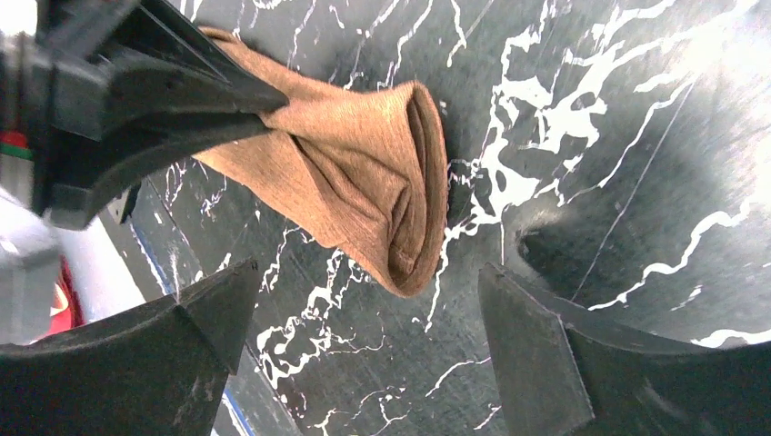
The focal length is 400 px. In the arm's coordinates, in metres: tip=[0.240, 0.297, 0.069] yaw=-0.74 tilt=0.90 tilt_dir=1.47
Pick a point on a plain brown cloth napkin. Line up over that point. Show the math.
Plain brown cloth napkin: at (346, 167)
Spot straight below the gripper: (416, 248)
Gap right in the image ≈ -0.037 m
Gap up in the image ≈ 0.035 m
Image right, in the arm's axes = (cos(yaw), sin(yaw)) = (cos(-0.74), sin(-0.74)) = (0.738, -0.674)
Image up, in the arm's axes = (-sin(yaw), cos(yaw)) = (0.674, 0.738)
Move = gap right * image right + gap up * image up = -0.037 * (0.738, -0.674) + 0.035 * (0.674, 0.738) = (-0.004, 0.051) m
New position = tip + move = (0.240, 0.297) + (-0.004, 0.051) = (0.236, 0.348) m
Distance to move = sqrt((-0.004)^2 + 0.051^2) = 0.051 m
Lined up before moving (within 0.02 m)? 0.051 >= 0.02, so no
